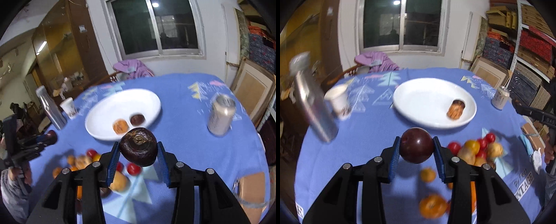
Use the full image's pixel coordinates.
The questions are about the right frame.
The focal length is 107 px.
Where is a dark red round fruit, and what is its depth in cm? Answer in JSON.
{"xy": [417, 145], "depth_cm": 10.1}
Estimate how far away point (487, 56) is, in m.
1.176
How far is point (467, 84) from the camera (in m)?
0.485
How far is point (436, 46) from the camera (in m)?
1.298
